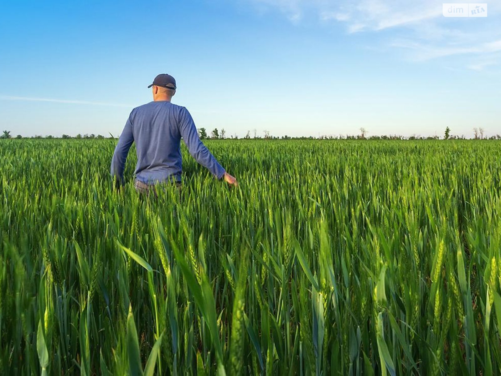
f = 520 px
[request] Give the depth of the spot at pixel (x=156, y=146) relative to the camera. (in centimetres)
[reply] Roughly 382 centimetres.
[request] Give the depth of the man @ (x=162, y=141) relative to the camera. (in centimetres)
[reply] Roughly 379 centimetres.
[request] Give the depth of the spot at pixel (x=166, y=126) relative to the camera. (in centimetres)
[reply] Roughly 379 centimetres.
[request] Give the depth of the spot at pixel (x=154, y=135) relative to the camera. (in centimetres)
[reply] Roughly 382 centimetres.
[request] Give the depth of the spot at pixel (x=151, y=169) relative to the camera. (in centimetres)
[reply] Roughly 386 centimetres.
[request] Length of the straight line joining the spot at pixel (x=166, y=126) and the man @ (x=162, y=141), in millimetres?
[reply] Roughly 114 millimetres.
